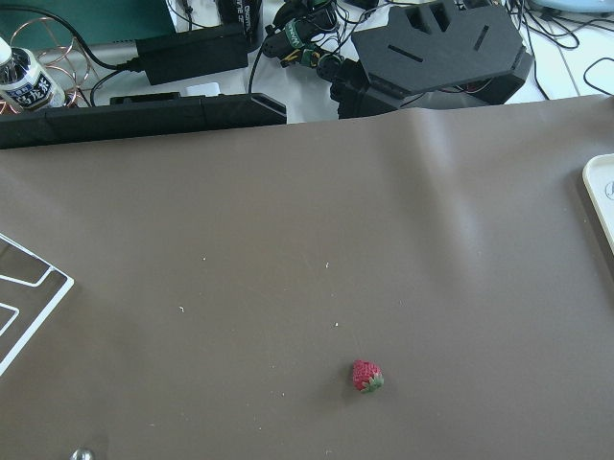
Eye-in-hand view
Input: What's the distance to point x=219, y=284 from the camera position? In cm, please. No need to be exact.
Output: 52 cm
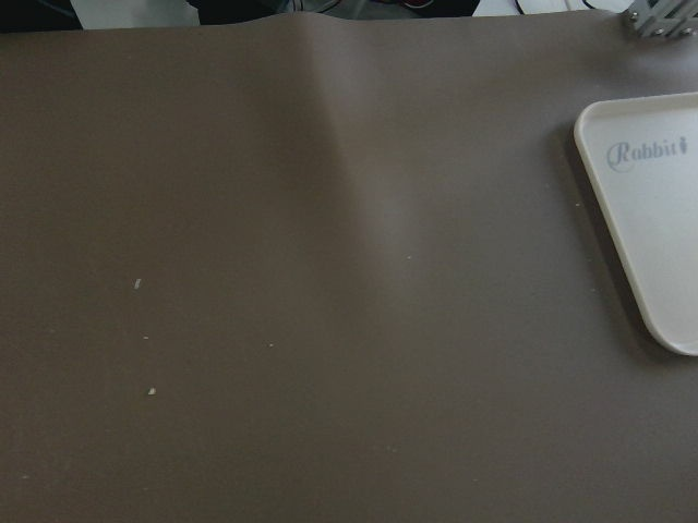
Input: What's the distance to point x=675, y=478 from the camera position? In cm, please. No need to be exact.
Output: 34 cm
